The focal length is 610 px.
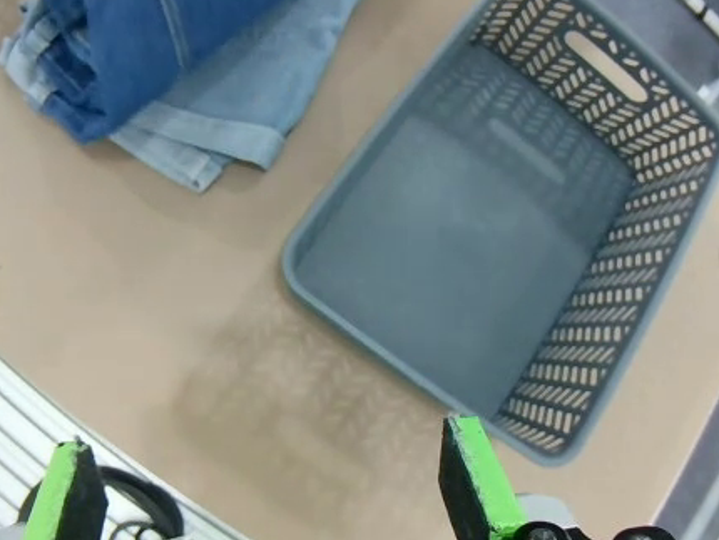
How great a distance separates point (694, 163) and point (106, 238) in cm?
46.9

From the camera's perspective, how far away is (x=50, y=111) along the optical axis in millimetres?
407

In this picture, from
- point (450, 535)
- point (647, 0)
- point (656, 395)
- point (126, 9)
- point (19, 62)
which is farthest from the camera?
point (647, 0)

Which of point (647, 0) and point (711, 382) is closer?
point (711, 382)

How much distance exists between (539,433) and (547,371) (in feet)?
0.198

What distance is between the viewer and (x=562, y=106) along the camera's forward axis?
1.693 ft

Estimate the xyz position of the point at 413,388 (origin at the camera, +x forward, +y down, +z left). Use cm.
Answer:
(46.7, 9.3, -4.2)

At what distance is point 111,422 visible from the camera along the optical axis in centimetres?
42.3

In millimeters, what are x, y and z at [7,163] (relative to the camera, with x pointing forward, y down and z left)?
(431, -89, 286)

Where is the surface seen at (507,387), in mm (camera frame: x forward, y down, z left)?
(478, 95, -120)

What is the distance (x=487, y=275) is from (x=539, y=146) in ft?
0.415

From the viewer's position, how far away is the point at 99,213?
0.441m

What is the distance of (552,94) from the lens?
51.1 centimetres

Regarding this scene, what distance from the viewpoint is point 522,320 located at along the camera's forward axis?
0.487m

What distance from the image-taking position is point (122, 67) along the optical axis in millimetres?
360

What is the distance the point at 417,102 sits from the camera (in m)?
0.490

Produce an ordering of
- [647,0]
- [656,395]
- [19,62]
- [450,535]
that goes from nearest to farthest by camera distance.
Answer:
[19,62]
[450,535]
[656,395]
[647,0]

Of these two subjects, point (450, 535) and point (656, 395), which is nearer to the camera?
point (450, 535)

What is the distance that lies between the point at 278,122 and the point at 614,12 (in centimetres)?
156.8

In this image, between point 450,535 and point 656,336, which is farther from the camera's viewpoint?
point 656,336

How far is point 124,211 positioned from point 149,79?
4.43 inches

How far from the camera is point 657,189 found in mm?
470

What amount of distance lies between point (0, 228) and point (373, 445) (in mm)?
343
